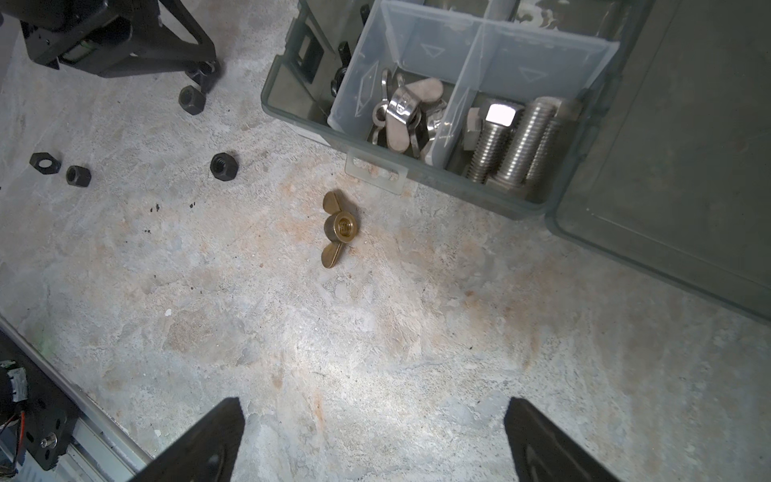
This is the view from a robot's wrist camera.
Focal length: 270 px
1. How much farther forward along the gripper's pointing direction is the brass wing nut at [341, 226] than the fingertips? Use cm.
13.9cm
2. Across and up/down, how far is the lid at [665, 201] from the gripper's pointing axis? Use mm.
179mm right and 42mm up
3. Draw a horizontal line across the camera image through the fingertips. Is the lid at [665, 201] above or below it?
above
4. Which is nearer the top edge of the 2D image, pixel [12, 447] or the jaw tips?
the jaw tips
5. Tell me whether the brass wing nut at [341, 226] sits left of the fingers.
yes
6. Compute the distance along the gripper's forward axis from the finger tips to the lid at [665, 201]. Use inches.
3.8in
